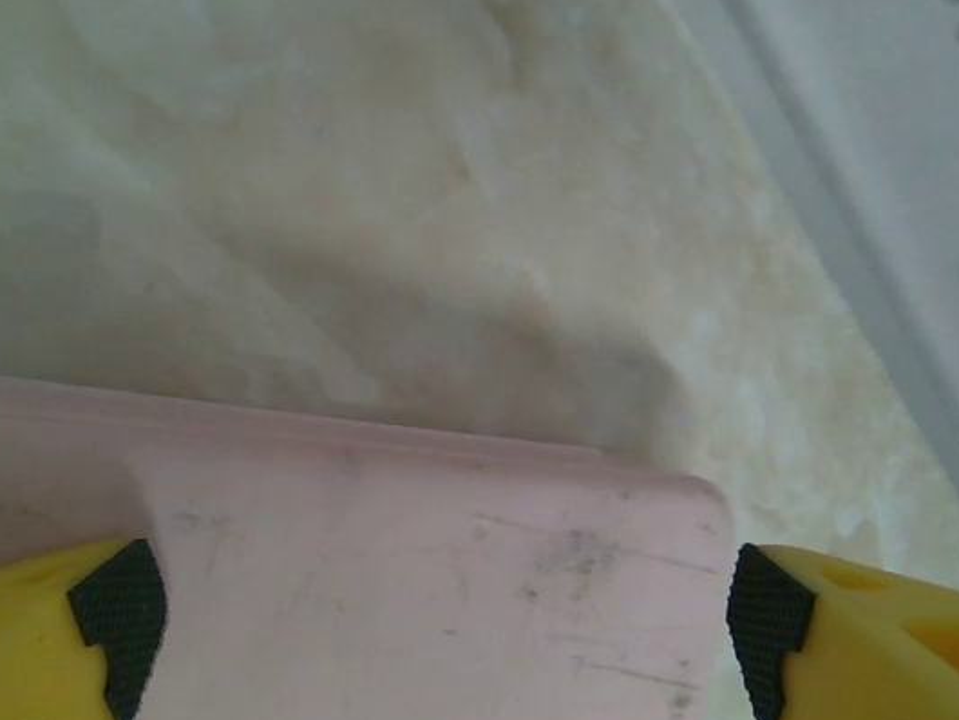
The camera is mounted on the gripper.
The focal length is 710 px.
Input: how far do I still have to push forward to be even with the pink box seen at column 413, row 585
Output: 16 millimeters
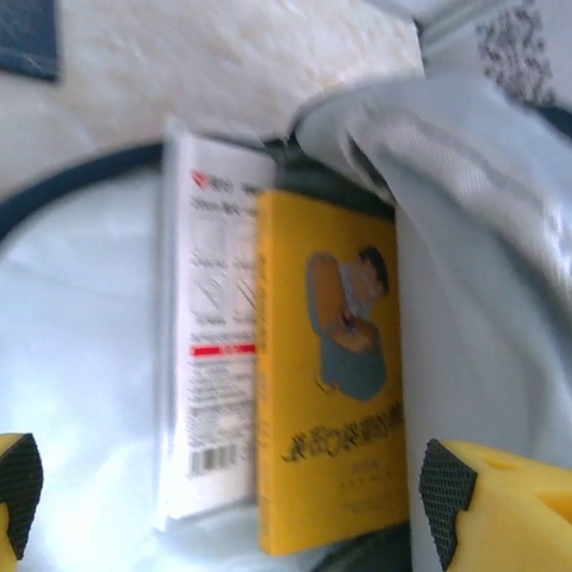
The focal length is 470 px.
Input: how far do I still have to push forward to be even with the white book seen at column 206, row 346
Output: 162 millimeters
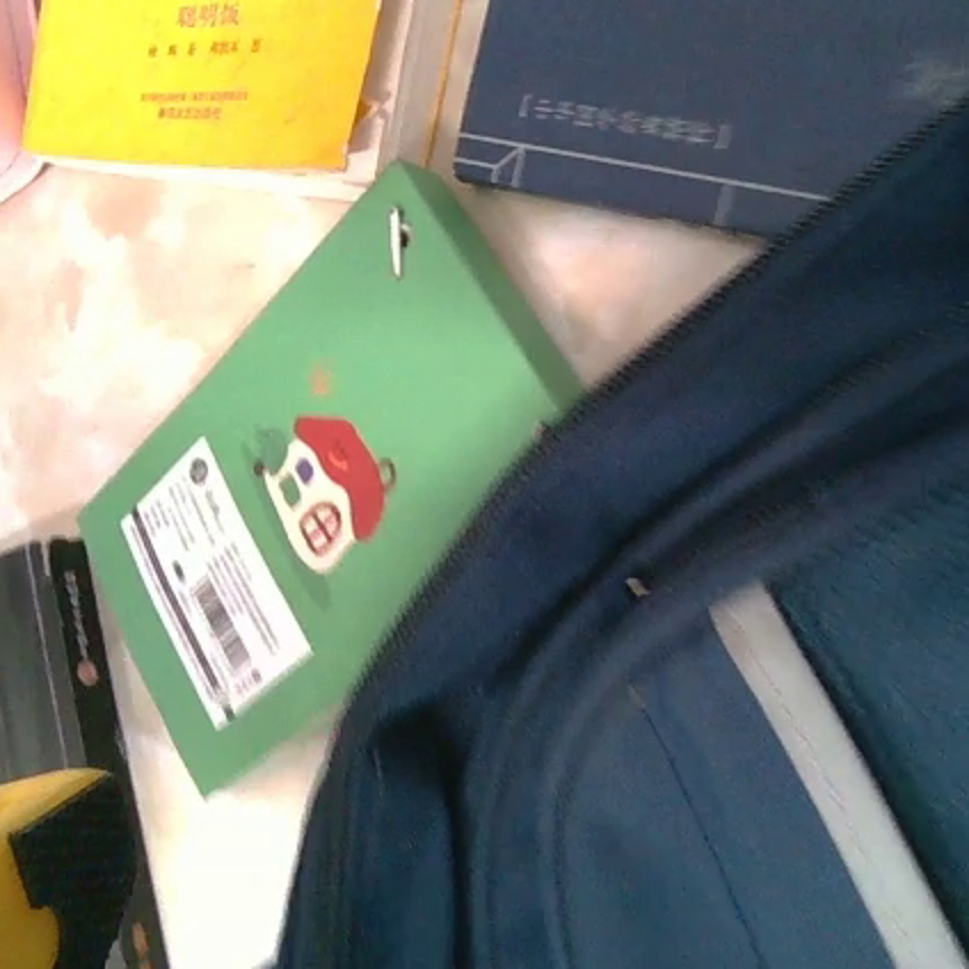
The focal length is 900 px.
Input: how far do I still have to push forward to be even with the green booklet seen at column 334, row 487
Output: 122 millimeters
